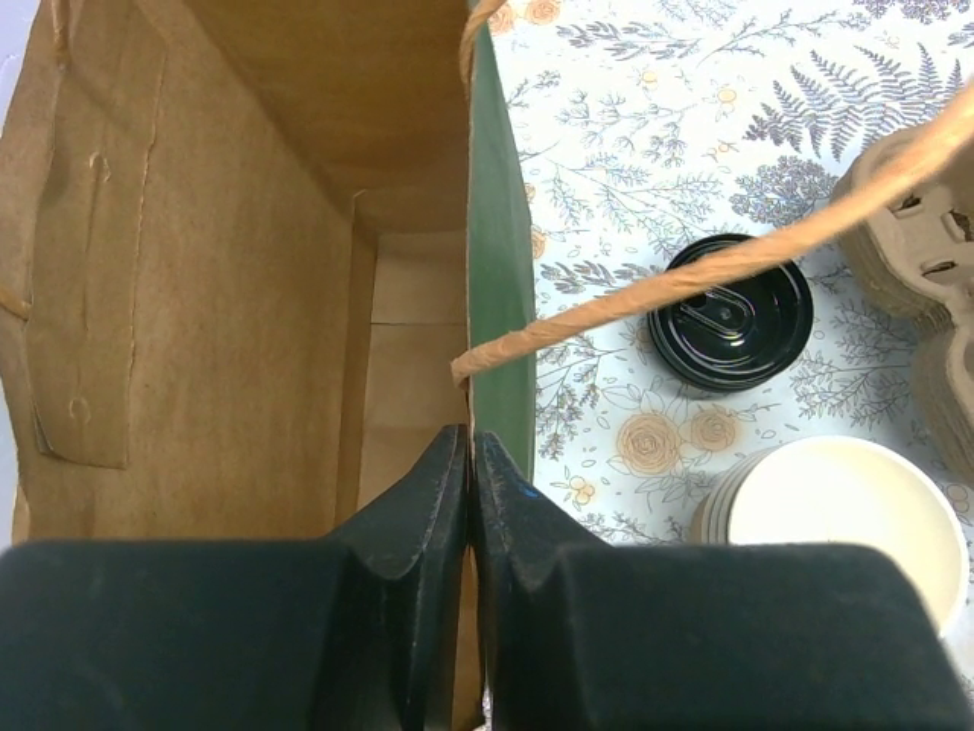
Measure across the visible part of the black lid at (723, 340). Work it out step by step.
Physical size ≈ 8.6 cm
Edges: (667, 361), (811, 310)
Apparent size = √((811 - 667)² + (361 - 310)²) = 153 px
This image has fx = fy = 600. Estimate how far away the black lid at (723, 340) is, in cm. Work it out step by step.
Depth = focal length × physical size / apparent size = 600 × 8.6 / 153 = 33.7 cm
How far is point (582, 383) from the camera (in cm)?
39.1
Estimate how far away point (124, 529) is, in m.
0.187
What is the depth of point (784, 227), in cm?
40.1
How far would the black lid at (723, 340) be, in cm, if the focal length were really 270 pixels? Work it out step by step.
Depth = focal length × physical size / apparent size = 270 × 8.6 / 153 = 15.2 cm
